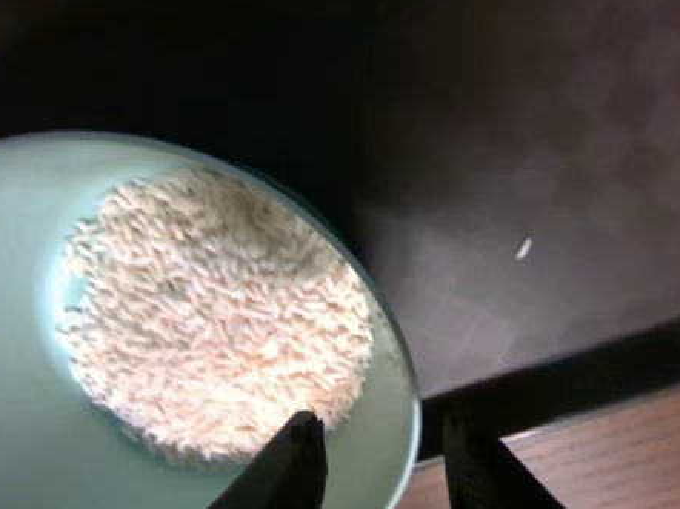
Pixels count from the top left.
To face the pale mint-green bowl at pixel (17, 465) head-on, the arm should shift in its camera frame down.
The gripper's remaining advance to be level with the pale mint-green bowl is 21 mm.
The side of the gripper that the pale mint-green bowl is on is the left.
